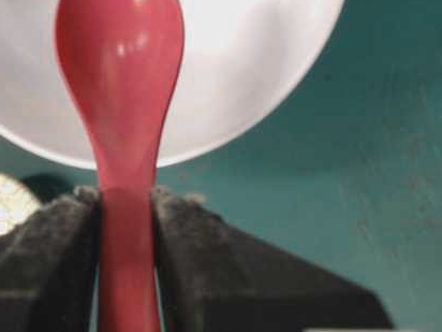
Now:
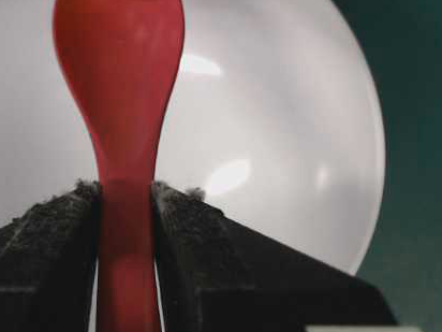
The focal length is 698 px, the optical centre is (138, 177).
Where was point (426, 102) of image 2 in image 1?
out of view
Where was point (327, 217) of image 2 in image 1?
out of view
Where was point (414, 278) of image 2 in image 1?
[427, 68]
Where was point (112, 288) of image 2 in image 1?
moved
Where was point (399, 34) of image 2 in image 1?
out of view
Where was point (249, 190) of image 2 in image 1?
out of view
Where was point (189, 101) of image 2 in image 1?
out of view
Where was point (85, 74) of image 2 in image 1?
moved
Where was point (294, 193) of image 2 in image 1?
out of view
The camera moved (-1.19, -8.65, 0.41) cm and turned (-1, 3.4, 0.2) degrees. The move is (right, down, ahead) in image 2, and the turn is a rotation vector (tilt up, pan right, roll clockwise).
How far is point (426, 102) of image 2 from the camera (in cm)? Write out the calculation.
Match in image 1: out of view, so can't triangulate
Depth by eye ≈ 26.0 cm
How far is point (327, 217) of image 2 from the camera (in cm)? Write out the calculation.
Match in image 1: out of view, so can't triangulate
Depth by eye ≈ 22.2 cm
